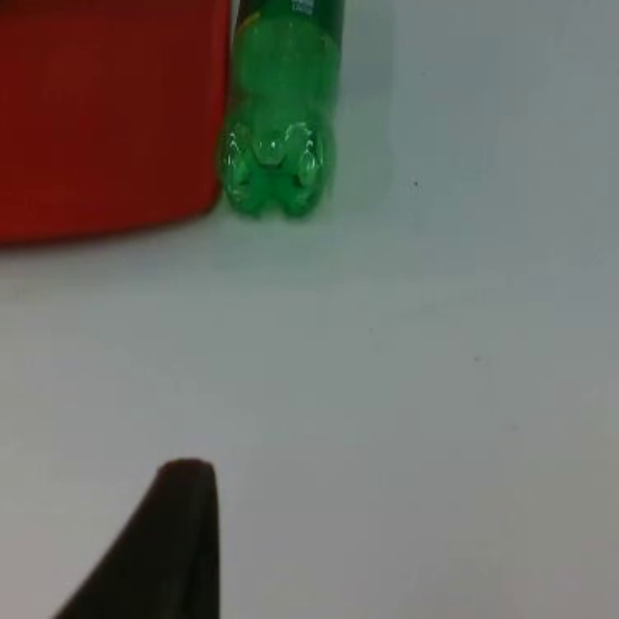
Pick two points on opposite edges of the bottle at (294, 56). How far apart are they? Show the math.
Physical span ≈ 5.6 cm
Edge pixels: (234, 52), (339, 59)
Span in the image = sqrt((339 - 234)^2 + (59 - 52)^2) = 105 px
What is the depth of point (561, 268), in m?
0.486
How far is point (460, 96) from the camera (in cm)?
56.8
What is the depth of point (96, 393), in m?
0.455
